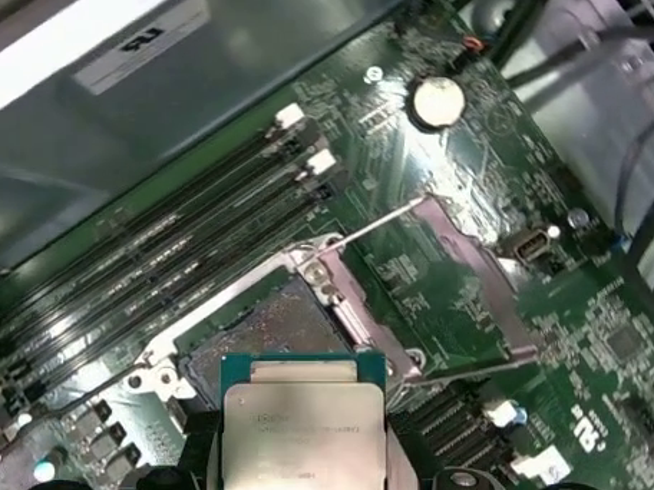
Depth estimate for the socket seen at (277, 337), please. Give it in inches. Roughly 8.7 inches
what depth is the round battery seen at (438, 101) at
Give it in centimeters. Roughly 22.4 centimeters
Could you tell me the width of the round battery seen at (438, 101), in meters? Roughly 0.022 meters
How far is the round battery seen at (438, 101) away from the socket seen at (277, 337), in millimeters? Roughly 112 millimeters
